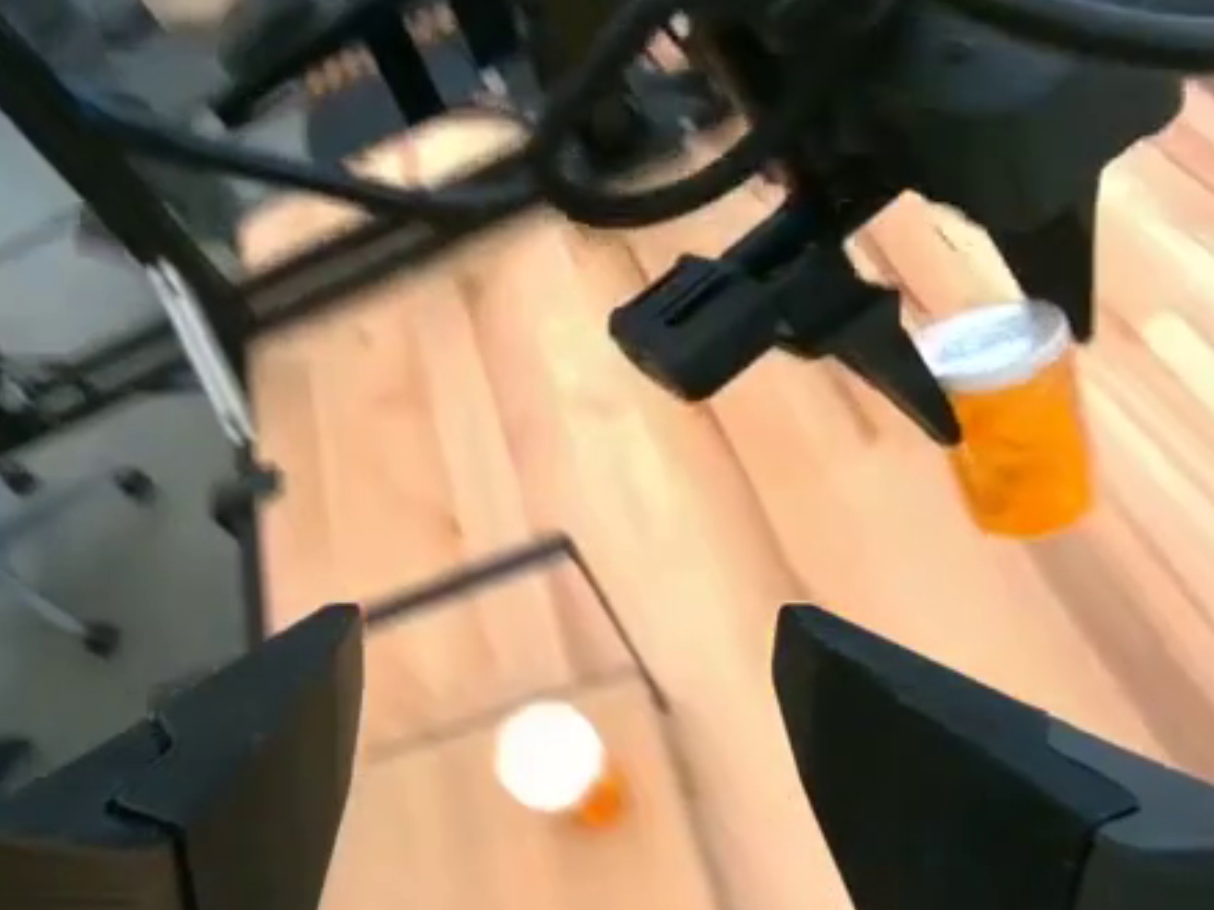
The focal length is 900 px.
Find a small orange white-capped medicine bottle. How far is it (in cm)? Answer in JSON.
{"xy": [994, 349], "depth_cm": 26.2}
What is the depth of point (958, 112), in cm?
20.4
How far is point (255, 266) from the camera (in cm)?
82.2
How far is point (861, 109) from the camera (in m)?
0.22
